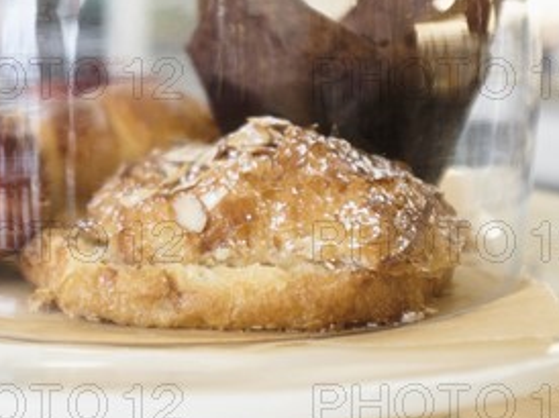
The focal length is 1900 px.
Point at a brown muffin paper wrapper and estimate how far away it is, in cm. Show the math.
Position in the image: (347, 58)
Opposite edges: (192, 41), (482, 74)
Size in pixels = sqrt((482 - 192)^2 + (74 - 41)^2) = 292 px
Physical size: about 9.0 cm
Distance from the camera = focal length * physical size / size in pixels = 1900 * 9.0 / 292 = 58.6 cm
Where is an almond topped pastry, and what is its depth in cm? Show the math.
Position in the image: (253, 237)
Opposite edges: (25, 253), (462, 225)
Size in pixels = sqrt((462 - 25)^2 + (253 - 225)^2) = 438 px
Physical size: about 12.0 cm
Distance from the camera = focal length * physical size / size in pixels = 1900 * 12.0 / 438 = 52.1 cm
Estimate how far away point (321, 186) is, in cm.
51.9
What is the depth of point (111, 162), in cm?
57.8
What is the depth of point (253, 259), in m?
0.515
